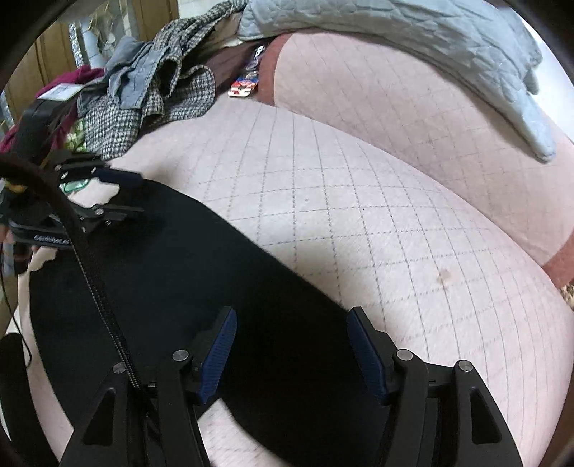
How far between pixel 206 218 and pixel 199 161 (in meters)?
0.124

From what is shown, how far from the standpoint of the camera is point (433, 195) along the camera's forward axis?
22.7 centimetres

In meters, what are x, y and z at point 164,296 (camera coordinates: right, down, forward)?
(-0.100, 0.035, 0.157)

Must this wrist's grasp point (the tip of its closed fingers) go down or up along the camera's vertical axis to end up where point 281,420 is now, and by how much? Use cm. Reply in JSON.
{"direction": "down", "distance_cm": 7.1}

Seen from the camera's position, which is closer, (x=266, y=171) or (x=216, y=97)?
(x=266, y=171)

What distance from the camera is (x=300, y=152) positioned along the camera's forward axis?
0.270 metres

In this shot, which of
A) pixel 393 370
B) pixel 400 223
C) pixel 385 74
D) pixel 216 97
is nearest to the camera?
pixel 393 370

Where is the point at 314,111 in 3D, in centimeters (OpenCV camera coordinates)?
(5.0, -26.9, 35.4)

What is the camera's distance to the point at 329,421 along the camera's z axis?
0.110m

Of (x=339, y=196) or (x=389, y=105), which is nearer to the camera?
(x=339, y=196)

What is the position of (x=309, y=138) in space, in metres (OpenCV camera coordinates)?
(0.032, -0.169, 0.293)

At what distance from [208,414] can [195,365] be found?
8.9 centimetres

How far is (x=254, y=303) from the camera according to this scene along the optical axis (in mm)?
158

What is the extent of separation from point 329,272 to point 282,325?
57mm

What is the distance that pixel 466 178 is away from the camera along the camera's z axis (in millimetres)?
232

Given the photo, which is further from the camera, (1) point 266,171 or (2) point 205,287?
(1) point 266,171

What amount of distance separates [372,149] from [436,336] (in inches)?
10.43

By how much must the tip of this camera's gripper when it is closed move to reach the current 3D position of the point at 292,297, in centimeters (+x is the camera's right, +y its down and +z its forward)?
(0.3, -0.4, 3.1)

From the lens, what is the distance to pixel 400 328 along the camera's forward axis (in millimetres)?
145

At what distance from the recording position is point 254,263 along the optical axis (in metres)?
0.177

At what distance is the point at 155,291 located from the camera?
0.521 ft

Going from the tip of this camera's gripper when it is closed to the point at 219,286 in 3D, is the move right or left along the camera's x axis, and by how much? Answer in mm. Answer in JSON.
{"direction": "left", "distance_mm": 54}

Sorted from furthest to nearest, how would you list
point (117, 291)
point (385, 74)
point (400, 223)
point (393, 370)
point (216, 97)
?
point (216, 97)
point (385, 74)
point (400, 223)
point (117, 291)
point (393, 370)

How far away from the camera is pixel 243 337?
0.144m

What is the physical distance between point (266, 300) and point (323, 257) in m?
0.060

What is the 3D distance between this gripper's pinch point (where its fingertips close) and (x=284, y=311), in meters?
0.026

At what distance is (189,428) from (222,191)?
228mm
